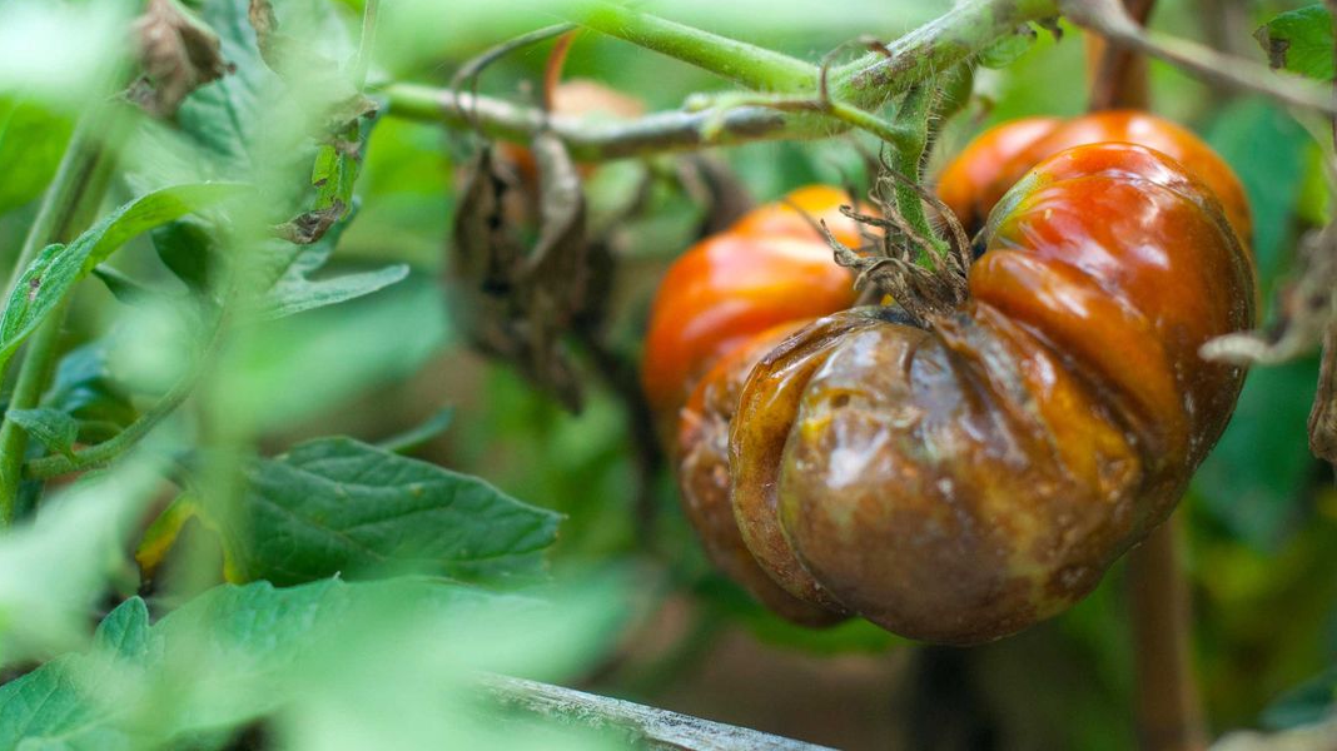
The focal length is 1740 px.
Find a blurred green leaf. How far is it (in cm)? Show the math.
Pixel: (376, 518)
Opposite edges: (203, 506), (556, 532)
Size in pixels = sqrt((556 - 203)**2 + (532 - 506)**2) = 354 px
Real size ~ 6.1 cm
Distance = focal length * real size / size in pixels = 1740 * 6.1 / 354 = 30.0 cm
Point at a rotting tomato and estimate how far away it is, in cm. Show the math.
Pixel: (1004, 407)
Opposite edges: (778, 585), (1244, 204)
Size in pixels = sqrt((1244 - 778)**2 + (585 - 204)**2) = 602 px
Real size ~ 8.6 cm
Distance = focal length * real size / size in pixels = 1740 * 8.6 / 602 = 24.9 cm
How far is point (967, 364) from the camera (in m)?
0.252
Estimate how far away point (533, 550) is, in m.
0.301
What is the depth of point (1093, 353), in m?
0.249
